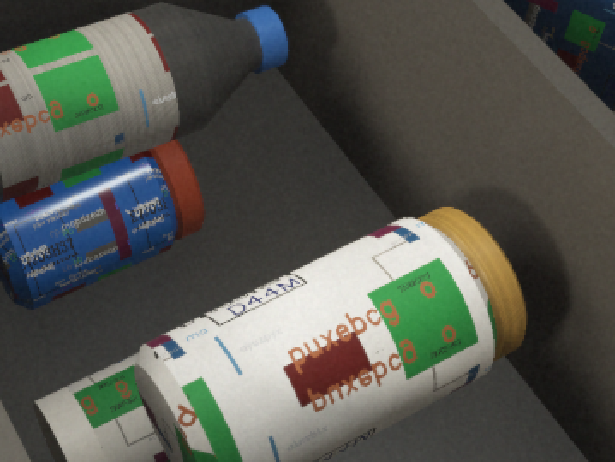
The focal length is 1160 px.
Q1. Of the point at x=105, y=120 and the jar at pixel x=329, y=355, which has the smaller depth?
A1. jar at pixel x=329, y=355

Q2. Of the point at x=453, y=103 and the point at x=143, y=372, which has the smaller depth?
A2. point at x=143, y=372

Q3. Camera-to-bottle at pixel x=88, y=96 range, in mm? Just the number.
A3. 496

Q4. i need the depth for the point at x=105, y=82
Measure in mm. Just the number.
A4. 500

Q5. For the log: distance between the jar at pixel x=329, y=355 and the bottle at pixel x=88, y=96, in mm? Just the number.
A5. 158

